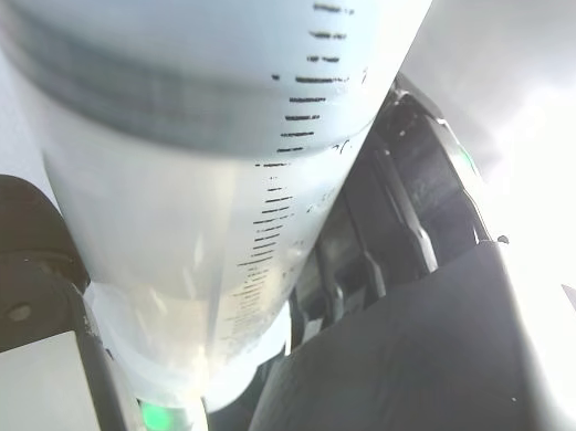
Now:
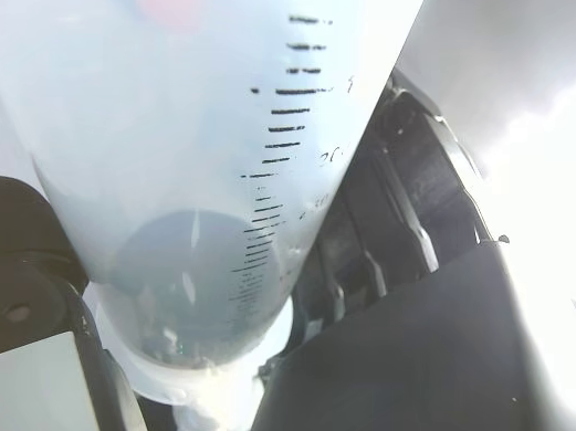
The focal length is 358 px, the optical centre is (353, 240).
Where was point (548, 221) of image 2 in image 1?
[564, 213]
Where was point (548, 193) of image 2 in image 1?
[566, 184]
